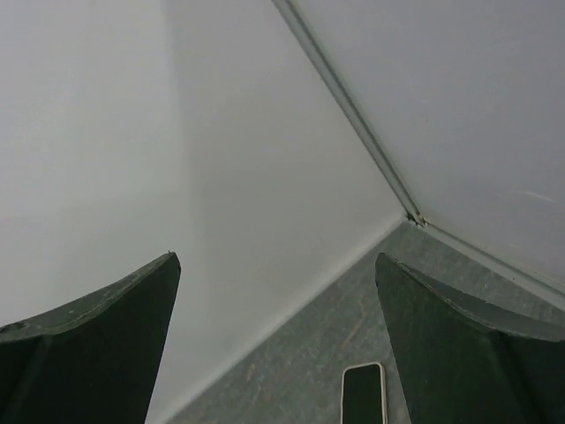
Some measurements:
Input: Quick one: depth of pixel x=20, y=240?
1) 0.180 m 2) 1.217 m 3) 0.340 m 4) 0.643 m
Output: 4
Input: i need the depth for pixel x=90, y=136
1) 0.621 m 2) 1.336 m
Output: 1
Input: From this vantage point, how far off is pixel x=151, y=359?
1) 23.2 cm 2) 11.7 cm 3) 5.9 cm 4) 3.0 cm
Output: 2
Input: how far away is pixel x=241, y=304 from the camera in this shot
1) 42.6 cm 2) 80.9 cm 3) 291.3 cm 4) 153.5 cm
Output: 2
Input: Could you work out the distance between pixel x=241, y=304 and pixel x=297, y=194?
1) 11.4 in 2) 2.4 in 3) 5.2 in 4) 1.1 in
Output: 1
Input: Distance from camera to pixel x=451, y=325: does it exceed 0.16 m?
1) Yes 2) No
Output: 2
